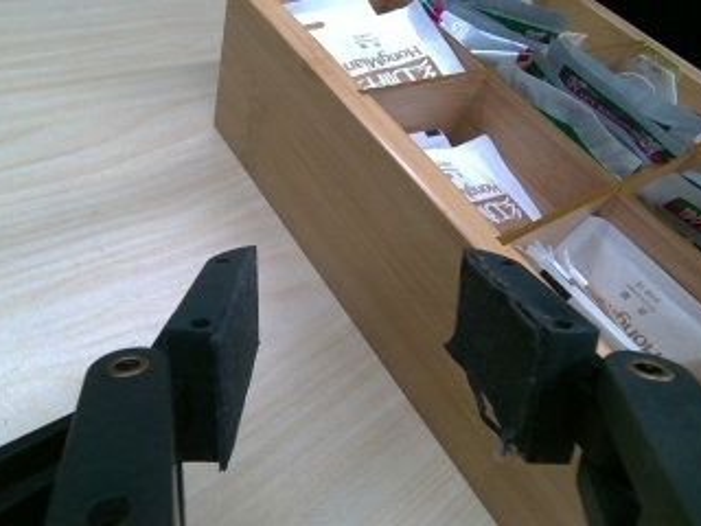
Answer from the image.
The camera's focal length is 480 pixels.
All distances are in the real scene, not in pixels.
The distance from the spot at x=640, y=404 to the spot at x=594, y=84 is 18.3 cm.
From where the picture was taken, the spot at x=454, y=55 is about 20.8 cm away.
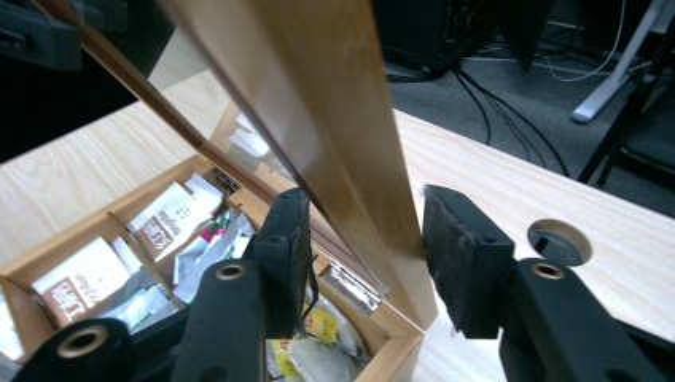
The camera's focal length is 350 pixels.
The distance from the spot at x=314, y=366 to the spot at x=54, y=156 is 44.3 cm.
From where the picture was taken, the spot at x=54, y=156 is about 43.2 cm away.
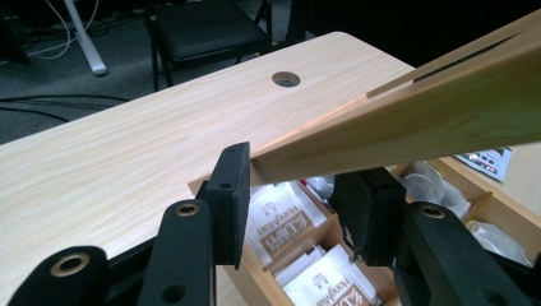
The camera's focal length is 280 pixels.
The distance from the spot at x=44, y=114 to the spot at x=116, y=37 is 76.1 cm.
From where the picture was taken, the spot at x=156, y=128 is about 37.6 cm away.
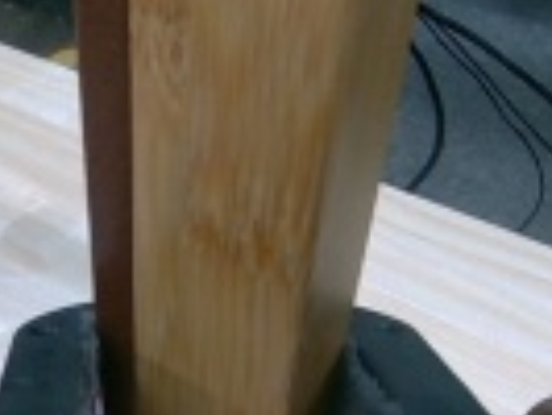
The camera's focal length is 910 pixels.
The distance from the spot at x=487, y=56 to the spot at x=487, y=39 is 4.8 cm.
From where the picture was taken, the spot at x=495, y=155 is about 143.4 cm away.
